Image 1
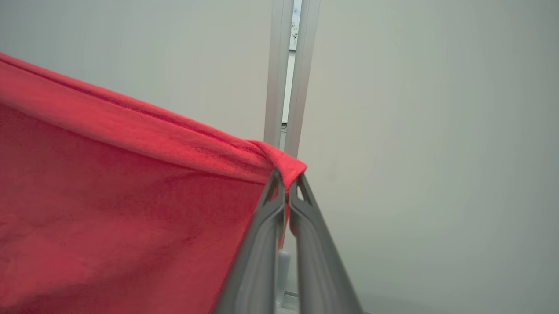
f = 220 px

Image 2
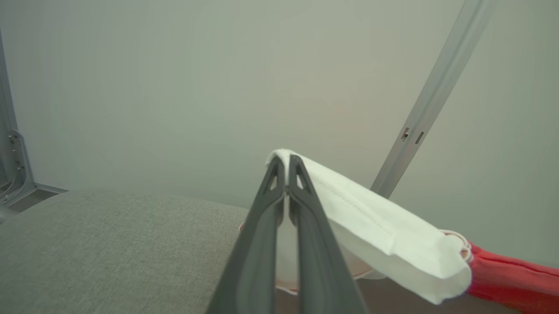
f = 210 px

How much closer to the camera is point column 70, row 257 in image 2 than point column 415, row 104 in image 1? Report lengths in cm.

22.7

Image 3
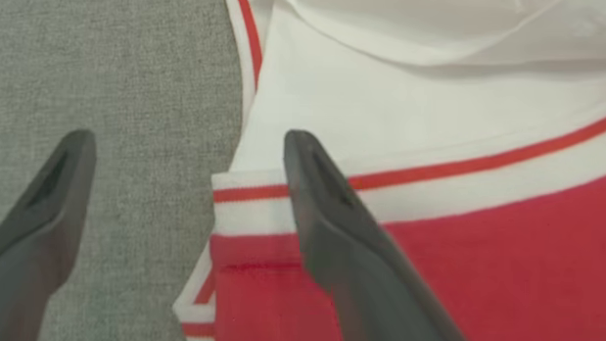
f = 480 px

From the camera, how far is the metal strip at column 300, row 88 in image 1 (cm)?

45.2

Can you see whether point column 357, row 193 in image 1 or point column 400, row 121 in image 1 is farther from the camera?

point column 357, row 193 in image 1

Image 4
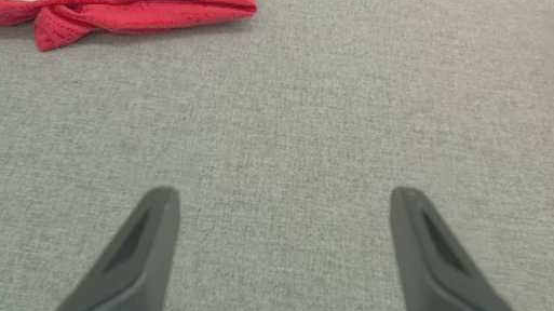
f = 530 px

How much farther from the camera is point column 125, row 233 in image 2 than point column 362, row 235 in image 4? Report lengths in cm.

3.9

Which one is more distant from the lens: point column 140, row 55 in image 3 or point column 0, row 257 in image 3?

point column 140, row 55 in image 3

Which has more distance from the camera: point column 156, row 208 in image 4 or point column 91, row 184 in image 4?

point column 91, row 184 in image 4

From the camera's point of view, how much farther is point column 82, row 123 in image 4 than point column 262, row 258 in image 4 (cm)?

3.5

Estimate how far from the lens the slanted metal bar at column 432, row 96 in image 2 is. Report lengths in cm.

50.9

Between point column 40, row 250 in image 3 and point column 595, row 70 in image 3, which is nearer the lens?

point column 40, row 250 in image 3

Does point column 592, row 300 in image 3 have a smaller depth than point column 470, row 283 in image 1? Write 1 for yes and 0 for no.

1

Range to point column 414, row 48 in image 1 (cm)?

39.4

